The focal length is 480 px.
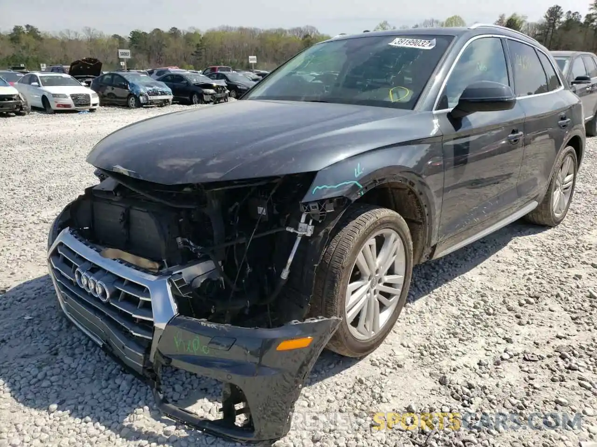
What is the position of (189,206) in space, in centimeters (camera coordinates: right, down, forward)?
(-53, -8, 233)

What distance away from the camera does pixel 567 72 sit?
898 centimetres

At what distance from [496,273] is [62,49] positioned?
266 ft

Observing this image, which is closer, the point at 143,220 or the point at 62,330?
the point at 143,220

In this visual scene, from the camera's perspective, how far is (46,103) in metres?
16.4

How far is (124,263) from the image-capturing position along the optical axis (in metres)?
2.34

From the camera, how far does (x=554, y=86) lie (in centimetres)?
451

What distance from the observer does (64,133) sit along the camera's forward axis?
1156cm

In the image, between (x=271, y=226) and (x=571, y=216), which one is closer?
(x=271, y=226)

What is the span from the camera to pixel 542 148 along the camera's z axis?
4070 mm

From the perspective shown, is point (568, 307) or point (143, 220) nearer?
point (143, 220)

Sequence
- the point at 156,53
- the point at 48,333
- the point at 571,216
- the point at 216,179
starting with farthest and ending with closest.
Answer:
the point at 156,53
the point at 571,216
the point at 48,333
the point at 216,179

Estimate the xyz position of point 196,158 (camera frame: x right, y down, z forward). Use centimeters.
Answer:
(-48, -31, 225)

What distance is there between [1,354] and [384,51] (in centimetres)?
312

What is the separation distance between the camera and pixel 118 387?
2508mm

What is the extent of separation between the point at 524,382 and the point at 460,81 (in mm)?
1918

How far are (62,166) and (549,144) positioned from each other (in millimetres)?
6947

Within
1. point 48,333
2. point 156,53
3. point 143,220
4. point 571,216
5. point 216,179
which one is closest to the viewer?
point 216,179

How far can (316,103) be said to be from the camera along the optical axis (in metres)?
3.19

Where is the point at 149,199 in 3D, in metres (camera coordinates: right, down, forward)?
(-0.78, -0.13, 2.51)

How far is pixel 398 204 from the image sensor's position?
2.88 meters

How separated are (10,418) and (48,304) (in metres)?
1.17

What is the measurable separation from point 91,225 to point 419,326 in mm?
2167
